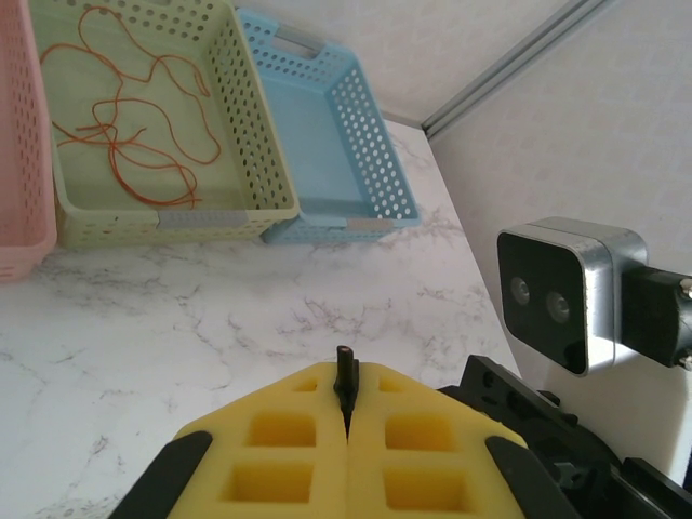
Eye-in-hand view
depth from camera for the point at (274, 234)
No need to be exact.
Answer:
474 millimeters
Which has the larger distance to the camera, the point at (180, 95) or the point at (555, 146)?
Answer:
The point at (555, 146)
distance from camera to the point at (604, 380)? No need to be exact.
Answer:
140 millimeters
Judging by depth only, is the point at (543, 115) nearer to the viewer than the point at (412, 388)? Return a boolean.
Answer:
False
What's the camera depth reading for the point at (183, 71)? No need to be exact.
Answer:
508 millimeters
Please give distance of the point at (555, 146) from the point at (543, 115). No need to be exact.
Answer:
63 millimeters
